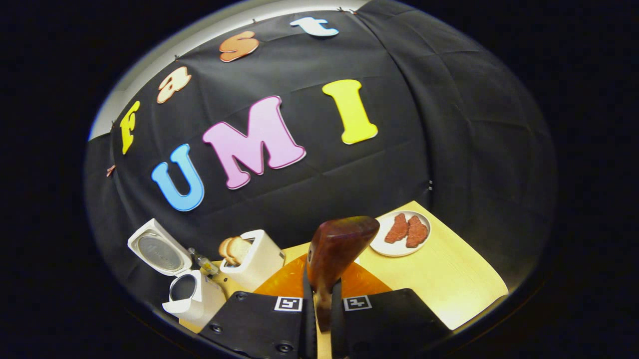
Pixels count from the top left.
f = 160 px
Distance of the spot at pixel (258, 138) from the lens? 559 mm.
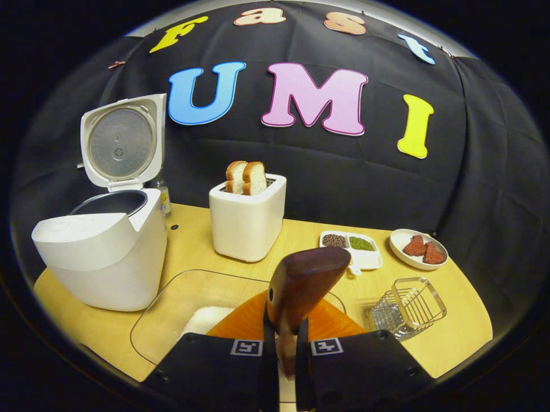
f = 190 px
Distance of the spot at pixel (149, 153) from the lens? 317 mm.
